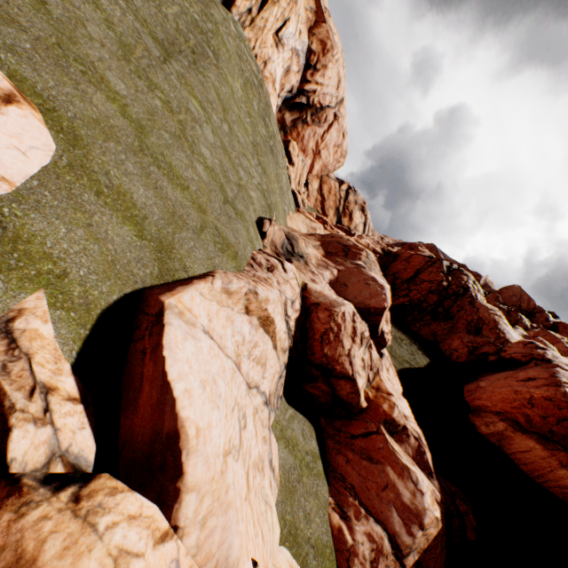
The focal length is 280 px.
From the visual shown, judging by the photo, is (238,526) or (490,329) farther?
(490,329)

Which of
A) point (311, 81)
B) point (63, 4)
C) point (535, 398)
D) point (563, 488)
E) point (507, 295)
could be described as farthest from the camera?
point (507, 295)

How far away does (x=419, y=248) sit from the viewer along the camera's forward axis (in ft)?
144

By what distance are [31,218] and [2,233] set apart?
0.62 metres

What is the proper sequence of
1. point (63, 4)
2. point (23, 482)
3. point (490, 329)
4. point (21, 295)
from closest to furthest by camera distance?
point (23, 482)
point (21, 295)
point (63, 4)
point (490, 329)

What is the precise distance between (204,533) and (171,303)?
4372 mm

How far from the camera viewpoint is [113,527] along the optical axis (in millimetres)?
3203

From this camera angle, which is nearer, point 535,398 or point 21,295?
point 21,295

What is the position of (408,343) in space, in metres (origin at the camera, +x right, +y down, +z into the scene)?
(12.82, 6.07, 29.19)

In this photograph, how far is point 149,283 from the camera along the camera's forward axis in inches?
284

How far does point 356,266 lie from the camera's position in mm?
19656

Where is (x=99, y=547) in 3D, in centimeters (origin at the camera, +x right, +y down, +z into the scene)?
(-191, 273, 295)

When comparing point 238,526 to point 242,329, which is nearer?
point 238,526

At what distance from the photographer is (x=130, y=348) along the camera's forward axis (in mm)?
6129

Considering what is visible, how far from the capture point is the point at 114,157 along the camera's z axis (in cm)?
780

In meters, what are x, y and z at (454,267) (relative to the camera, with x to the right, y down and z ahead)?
(24.04, -2.31, 39.97)

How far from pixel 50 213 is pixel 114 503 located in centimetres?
519

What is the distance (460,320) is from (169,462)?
3831 centimetres

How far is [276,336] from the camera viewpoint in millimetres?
11531

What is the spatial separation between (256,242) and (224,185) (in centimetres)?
331

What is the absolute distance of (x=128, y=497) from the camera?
364 cm

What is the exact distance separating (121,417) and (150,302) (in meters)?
2.38

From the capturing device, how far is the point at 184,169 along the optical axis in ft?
35.2
